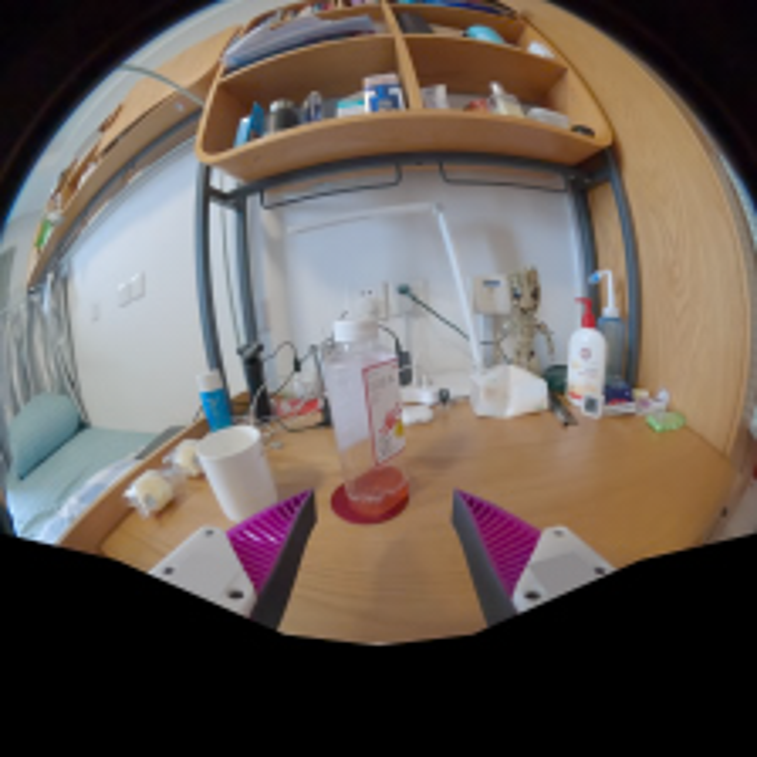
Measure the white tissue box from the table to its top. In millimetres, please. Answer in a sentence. It stands 68 millimeters high.
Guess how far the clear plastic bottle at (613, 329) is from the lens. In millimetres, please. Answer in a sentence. The clear plastic bottle at (613, 329) sits about 451 millimeters away.
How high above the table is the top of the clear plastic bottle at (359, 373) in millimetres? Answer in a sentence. Its top is 185 millimeters up.
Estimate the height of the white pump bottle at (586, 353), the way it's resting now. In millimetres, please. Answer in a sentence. Its top is 132 millimeters up.
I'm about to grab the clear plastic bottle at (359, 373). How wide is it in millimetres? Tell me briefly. Around 61 millimeters, I'd say.
